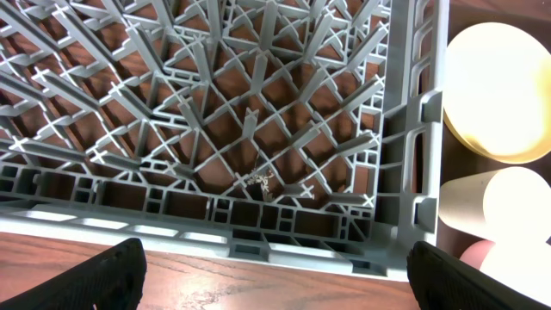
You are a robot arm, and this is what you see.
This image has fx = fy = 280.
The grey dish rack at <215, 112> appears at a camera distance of 300 millimeters.
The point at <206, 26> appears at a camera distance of 322 millimeters.
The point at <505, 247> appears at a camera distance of 302 millimeters.
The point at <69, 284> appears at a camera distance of 63 millimeters.
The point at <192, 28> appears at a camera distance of 313 millimeters.
